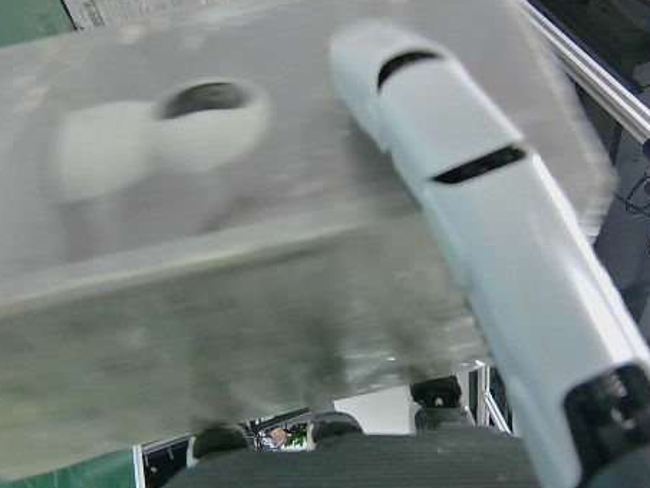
<question>depth check: point (521, 171) beyond point (352, 214)?
a) Yes
b) No</question>
<answer>b)</answer>
<question>How far off is point (448, 289) from whoever took this picture?
a) 16.0 cm
b) 31.0 cm
c) 59.9 cm</question>
<answer>a)</answer>
<question>Is point (191, 151) less than 6.5 cm from the camera?
a) No
b) Yes</question>
<answer>a)</answer>
<question>What's the depth of point (231, 86) in this frame?
a) 16.3 cm
b) 33.7 cm</question>
<answer>a)</answer>
<question>Is the box near (227, 218) less than 8.2 cm from the camera?
a) No
b) Yes</question>
<answer>a)</answer>
